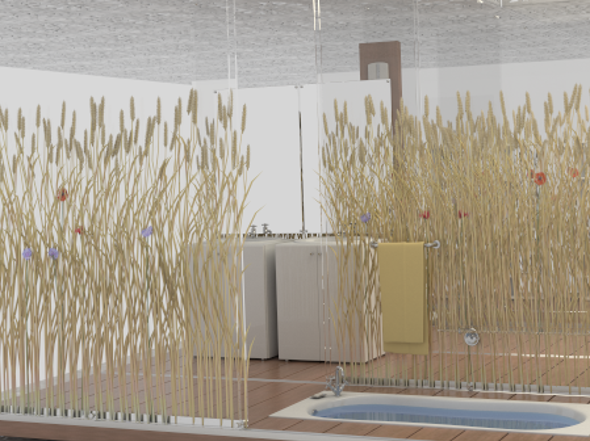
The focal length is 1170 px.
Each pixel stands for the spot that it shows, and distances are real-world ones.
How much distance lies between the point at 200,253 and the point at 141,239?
360 mm

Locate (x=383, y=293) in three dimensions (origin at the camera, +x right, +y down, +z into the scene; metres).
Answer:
(0.51, 0.42, 6.79)

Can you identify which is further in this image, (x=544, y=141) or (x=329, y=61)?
(x=329, y=61)

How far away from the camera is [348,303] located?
6983 mm

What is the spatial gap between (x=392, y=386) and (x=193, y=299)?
154cm

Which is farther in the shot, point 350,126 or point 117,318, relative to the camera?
point 350,126

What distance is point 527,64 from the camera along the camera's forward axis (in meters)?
6.42

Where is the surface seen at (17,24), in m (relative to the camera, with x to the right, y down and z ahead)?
(-1.51, -1.07, 6.39)

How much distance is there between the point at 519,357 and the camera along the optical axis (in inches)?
257

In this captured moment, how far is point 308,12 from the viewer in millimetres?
8373

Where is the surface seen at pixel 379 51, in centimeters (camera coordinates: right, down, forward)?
(49, -99, 681)

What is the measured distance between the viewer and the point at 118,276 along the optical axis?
6187 mm

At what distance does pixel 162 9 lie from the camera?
599cm

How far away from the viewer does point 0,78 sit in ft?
21.2

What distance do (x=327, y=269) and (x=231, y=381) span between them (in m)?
1.32

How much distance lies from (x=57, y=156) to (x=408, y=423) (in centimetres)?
233

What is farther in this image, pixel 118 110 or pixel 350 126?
pixel 350 126

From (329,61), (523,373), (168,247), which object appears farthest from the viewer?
(329,61)

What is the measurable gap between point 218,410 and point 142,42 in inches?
75.8

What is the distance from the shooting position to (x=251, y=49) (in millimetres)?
8589

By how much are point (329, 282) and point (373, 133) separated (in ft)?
3.10

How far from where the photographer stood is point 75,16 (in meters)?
6.23

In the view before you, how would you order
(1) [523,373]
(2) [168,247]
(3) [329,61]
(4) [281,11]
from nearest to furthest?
(2) [168,247]
(1) [523,373]
(3) [329,61]
(4) [281,11]
